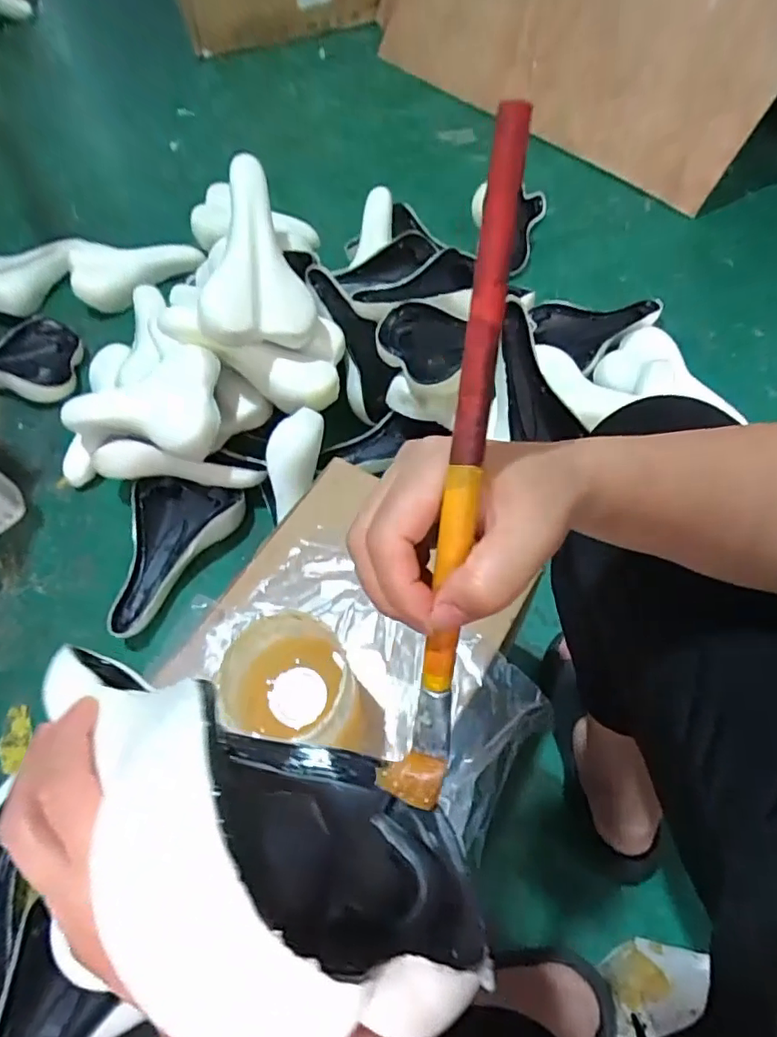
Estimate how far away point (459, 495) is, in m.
0.22
